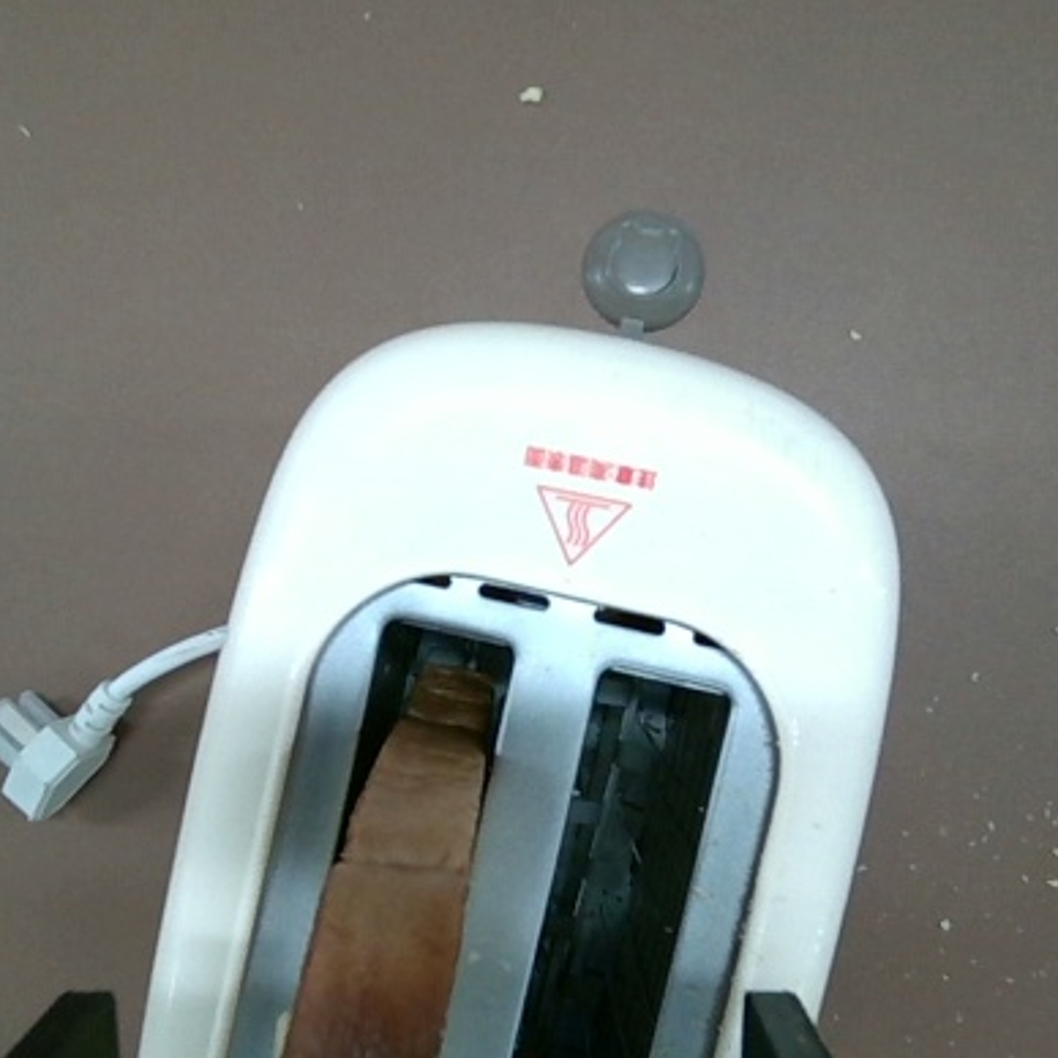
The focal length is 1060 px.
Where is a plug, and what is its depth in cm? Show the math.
Position in the image: (50, 751)
Opposite edges: (11, 699), (91, 774)
Size in the image = sqrt((91 - 11)**2 + (774 - 699)**2) = 110 px
True size ~ 3.7 cm
Depth = focal length * true size / size in the image = 1060 * 3.7 / 110 = 35.7 cm
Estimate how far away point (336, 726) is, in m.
0.200
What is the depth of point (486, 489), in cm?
19.2
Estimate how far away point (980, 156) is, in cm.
34.4
